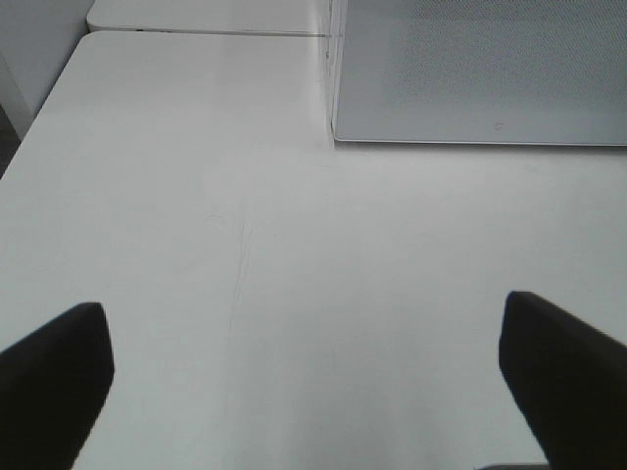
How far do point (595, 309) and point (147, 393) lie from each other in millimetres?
369

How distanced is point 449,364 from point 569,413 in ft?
0.985

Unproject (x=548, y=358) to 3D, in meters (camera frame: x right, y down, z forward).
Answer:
(0.049, 0.030, 0.102)

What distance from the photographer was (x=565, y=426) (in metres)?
0.097

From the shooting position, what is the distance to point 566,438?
0.097 m

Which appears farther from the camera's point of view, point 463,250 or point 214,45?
point 214,45

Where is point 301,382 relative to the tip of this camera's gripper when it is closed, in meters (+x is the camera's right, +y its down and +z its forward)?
(-0.008, 0.096, 0.247)

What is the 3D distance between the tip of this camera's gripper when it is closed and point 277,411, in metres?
0.259

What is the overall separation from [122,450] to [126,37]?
22.12 inches

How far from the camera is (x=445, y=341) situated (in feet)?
1.289

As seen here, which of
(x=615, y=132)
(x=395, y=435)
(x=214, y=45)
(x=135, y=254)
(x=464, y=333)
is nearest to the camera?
(x=395, y=435)

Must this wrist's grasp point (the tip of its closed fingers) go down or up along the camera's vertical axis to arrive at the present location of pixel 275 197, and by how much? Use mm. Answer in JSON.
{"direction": "up", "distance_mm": 49}

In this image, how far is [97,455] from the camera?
33.1cm

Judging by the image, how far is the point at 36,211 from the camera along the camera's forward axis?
1.558ft

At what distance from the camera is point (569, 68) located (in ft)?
1.544

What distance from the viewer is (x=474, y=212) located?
484 millimetres

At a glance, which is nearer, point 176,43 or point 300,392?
point 300,392

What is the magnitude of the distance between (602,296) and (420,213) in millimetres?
171

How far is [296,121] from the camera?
0.575 m

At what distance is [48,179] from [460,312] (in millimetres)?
426

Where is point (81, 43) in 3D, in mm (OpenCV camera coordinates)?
(-320, -237, 680)

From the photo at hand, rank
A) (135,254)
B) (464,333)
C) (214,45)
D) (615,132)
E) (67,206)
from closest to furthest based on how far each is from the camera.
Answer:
(464,333) → (135,254) → (67,206) → (615,132) → (214,45)

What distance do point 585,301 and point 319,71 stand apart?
0.414 m

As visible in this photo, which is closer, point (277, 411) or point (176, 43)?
point (277, 411)

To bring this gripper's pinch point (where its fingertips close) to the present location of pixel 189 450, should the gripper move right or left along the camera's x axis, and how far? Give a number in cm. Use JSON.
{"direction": "left", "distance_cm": 8.4}

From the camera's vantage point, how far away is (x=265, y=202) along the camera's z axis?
490 mm

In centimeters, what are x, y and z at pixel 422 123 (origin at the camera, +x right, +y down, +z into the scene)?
(11.9, -9.6, 52.0)
